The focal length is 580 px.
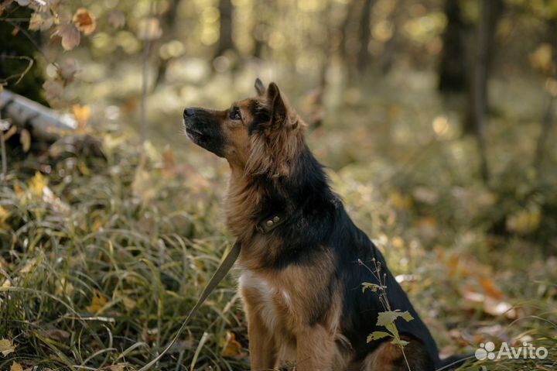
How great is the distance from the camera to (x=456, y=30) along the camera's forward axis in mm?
15734

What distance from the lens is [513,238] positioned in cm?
778

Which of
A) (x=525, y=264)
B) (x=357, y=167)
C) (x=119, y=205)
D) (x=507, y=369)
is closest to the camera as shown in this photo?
(x=507, y=369)

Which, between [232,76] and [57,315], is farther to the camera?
[232,76]

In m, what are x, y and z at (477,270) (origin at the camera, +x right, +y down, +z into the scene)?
(2.23, 0.95, 6.48)

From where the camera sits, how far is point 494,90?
2055 cm

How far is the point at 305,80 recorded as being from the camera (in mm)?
19922

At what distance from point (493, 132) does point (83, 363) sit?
1176 centimetres

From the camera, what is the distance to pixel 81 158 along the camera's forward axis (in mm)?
5559

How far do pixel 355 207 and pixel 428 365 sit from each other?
289 cm

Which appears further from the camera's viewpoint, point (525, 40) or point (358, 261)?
point (525, 40)

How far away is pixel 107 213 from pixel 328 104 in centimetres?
1182

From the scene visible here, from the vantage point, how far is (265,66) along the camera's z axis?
19641 millimetres

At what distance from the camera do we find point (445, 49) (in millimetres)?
16312

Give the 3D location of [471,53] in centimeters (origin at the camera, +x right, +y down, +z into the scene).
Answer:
(425, -289, 1274)

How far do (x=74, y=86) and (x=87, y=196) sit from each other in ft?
10.2

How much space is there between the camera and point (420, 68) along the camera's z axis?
4131cm

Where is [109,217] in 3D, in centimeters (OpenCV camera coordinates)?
(-135, 25, 462)

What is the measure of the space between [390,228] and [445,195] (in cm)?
249

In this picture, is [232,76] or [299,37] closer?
[232,76]

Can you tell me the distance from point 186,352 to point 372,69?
86.2 feet

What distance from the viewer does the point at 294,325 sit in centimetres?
319

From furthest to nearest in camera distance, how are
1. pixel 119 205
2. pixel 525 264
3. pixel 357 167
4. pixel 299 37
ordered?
pixel 299 37 → pixel 357 167 → pixel 525 264 → pixel 119 205
